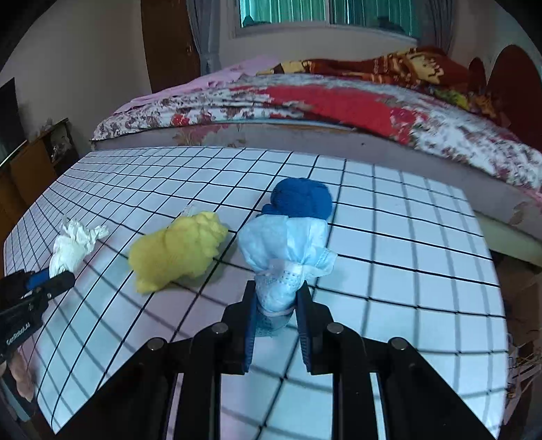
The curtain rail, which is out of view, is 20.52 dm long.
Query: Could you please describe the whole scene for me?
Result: A surface with a white and blue grid pattern fills most of the view, with crumpled soft items in yellow, dark blue and light blue on or just above it. Black gripper fingers reach in from the bottom, and another gripper at the left is by a white crumpled item. Behind the surface are layers of patterned red, white and brown fabric, with a curtained window at the back.
Query: How much deeper does pixel (331, 113) sit in the image than pixel (164, 204)? Measure in meters. Roughly is fine.
Result: Around 0.07 m
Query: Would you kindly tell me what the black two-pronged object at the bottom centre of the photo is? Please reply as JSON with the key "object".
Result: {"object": "robot gripper"}
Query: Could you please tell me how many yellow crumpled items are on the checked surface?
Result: There is one yellow crumpled item.
Query: For this image, is the camera closer to the spot near (284, 249) or not, when compared with pixel (389, 70)?
Result: Yes
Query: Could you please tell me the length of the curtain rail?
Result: 20.52 dm
Query: Depth reading at pixel (163, 235)? Measure in meters. Roughly is fine.
Result: Around 0.16 m
